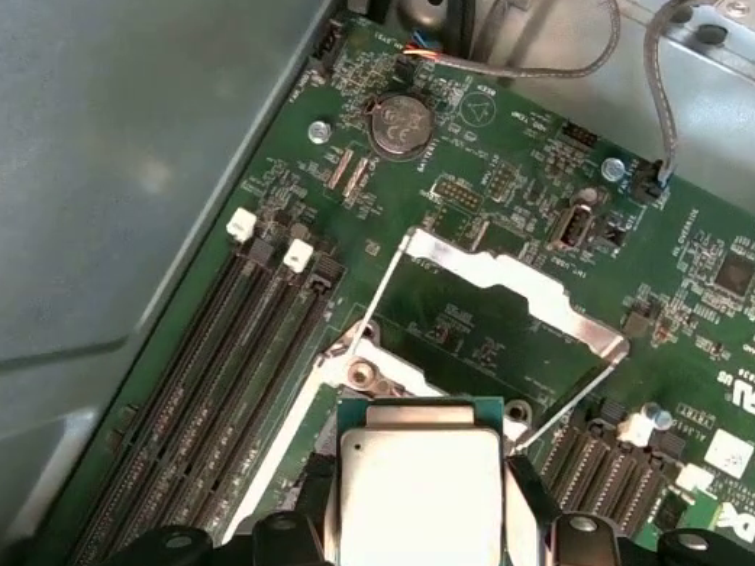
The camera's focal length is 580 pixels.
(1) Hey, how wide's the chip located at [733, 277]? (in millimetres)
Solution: 11 mm
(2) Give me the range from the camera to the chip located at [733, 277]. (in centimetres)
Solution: 18.9 cm
